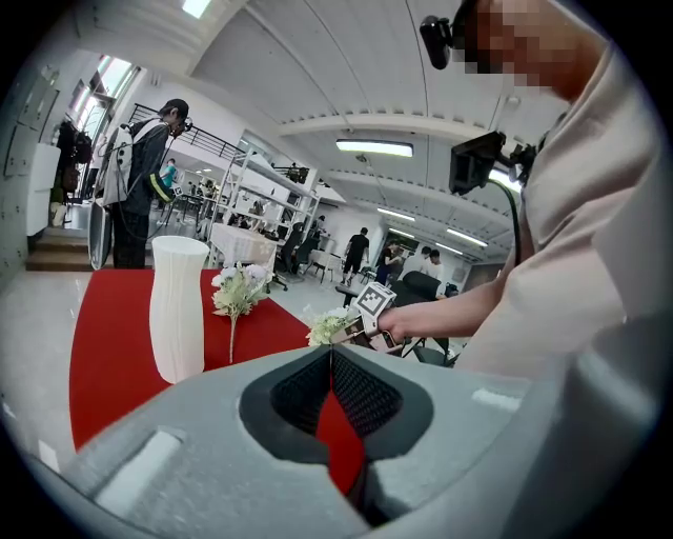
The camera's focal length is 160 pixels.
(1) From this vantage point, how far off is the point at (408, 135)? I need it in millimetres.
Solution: 1768 mm.
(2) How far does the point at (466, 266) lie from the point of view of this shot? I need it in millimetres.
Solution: 4437 mm.
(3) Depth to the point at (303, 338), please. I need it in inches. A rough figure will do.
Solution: 18 in.
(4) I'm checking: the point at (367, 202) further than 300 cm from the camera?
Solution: Yes.
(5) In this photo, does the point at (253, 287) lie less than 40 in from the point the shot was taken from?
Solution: Yes.
